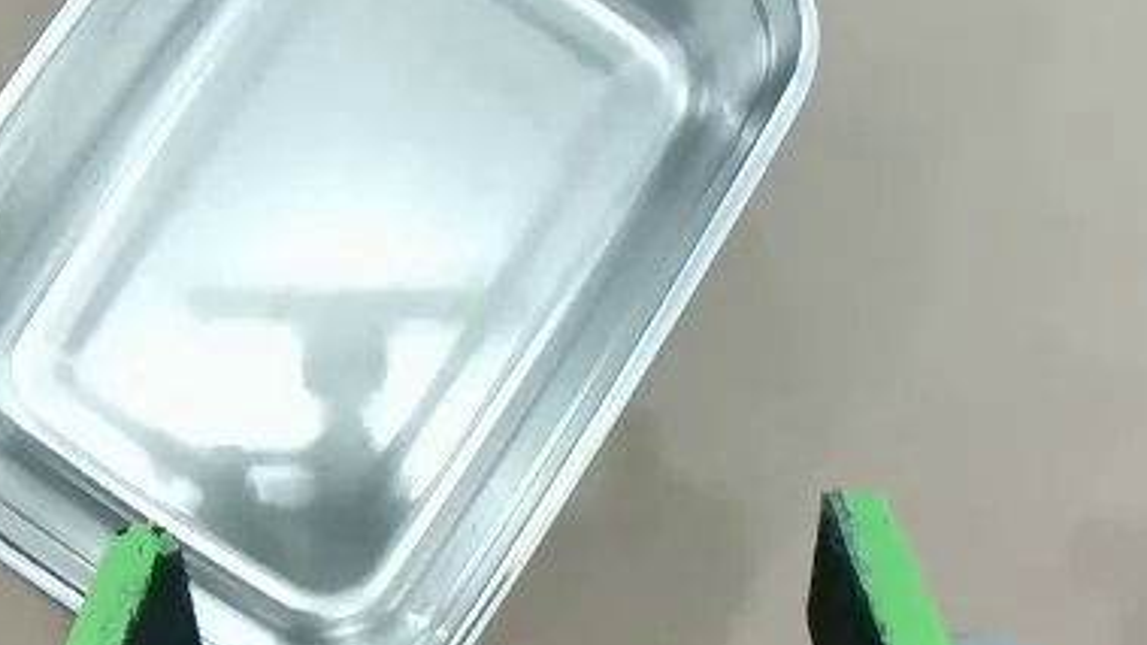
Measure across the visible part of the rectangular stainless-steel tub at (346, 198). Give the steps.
Actual size ~ 12.8 cm
Edge pixels: (53, 26), (628, 392)
Apparent size = sqrt((628 - 53)**2 + (392 - 26)**2) = 682 px
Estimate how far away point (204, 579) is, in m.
0.235
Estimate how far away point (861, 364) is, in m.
0.266
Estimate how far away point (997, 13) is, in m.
0.281
